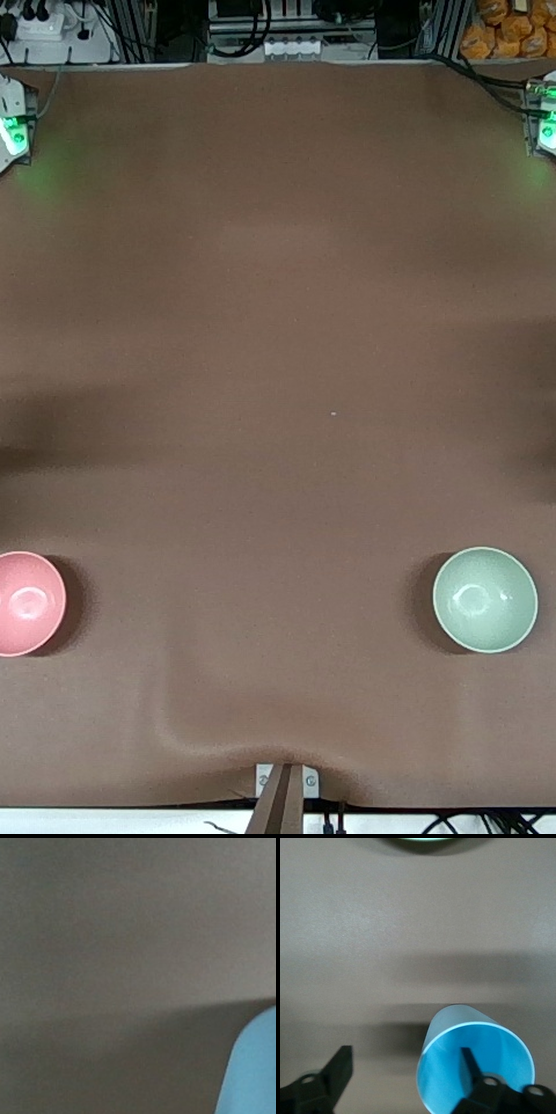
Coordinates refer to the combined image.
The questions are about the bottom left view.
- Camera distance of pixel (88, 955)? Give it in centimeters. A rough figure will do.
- approximately 20 centimeters
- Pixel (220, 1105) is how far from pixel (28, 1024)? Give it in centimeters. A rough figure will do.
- approximately 9 centimeters
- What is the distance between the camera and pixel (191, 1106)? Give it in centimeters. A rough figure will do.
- approximately 22 centimeters
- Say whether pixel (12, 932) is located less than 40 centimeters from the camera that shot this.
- yes
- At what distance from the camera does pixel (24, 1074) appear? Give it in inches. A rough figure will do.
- approximately 9 inches
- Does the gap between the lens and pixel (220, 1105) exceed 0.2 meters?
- no
